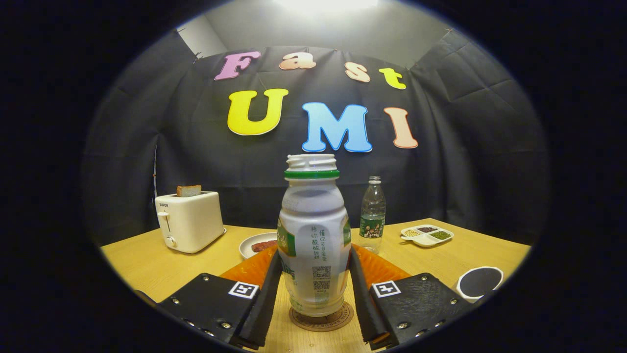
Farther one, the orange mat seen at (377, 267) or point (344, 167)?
point (344, 167)

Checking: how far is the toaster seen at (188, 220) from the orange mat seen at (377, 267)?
356 mm

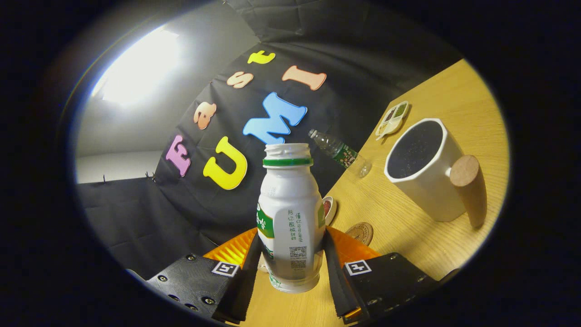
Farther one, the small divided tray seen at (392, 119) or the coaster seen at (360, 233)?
the small divided tray

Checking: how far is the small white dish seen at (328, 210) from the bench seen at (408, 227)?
241 mm

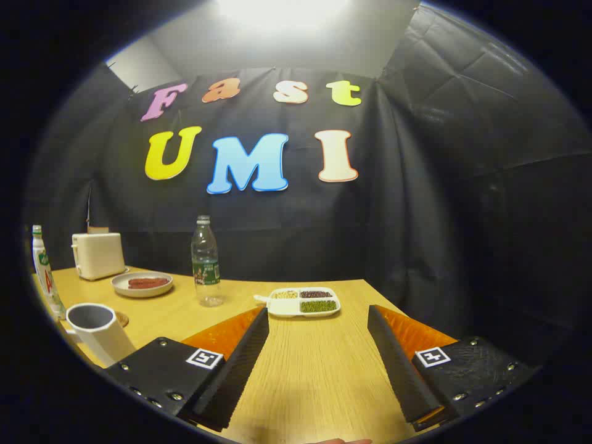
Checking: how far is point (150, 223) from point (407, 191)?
1078 mm

